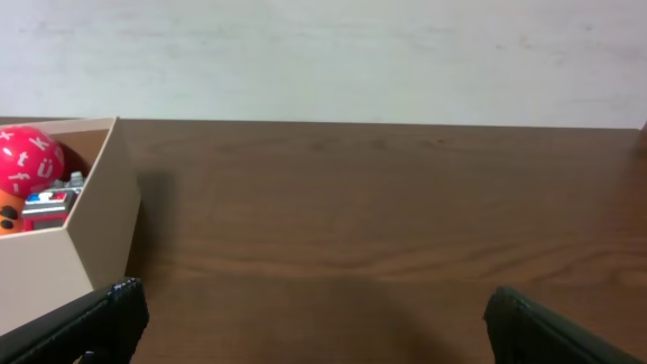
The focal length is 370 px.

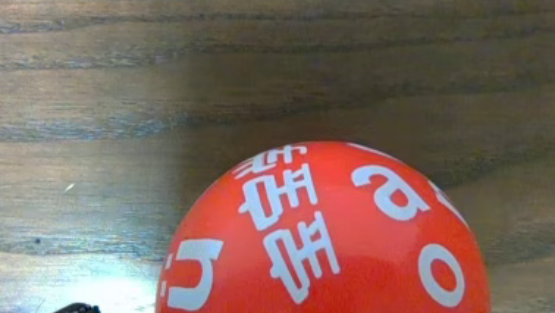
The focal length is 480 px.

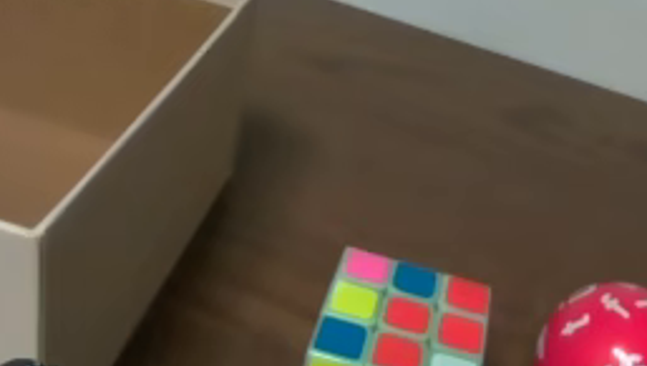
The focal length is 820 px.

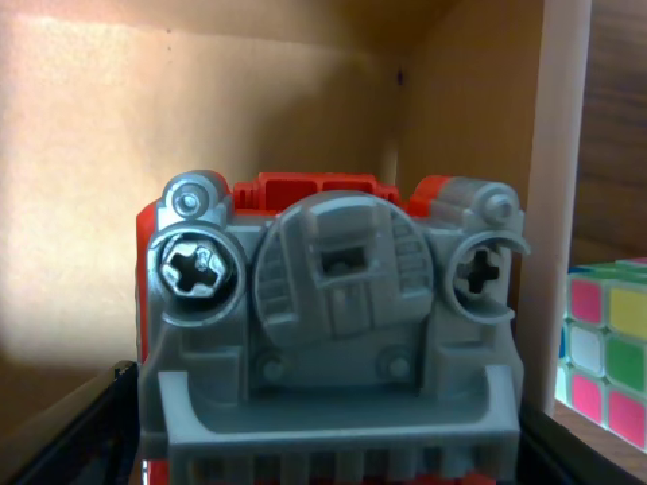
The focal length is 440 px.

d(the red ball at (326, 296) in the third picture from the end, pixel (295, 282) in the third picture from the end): 5mm.
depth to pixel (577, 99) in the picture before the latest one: 562mm.
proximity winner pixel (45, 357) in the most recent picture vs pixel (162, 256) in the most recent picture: Pixel (162, 256) in the most recent picture.
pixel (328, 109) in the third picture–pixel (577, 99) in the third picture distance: 193mm.
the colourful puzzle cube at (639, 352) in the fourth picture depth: 149mm.
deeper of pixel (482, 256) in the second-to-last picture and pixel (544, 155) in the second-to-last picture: Pixel (544, 155) in the second-to-last picture.
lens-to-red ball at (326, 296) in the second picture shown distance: 67mm.
